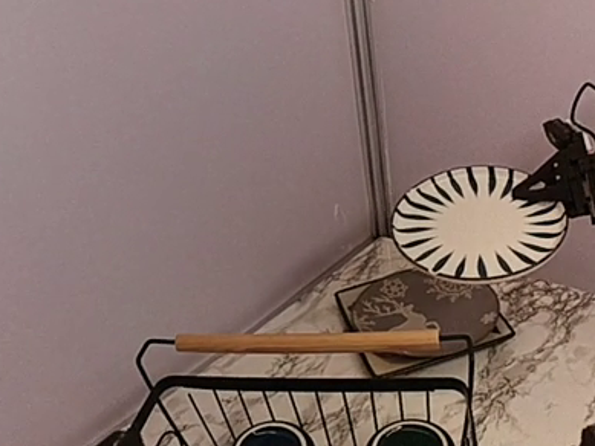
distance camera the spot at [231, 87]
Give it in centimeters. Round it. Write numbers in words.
seventy centimetres
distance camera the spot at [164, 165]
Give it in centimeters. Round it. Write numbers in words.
sixty-five centimetres
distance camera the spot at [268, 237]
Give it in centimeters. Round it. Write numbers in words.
eighty-one centimetres
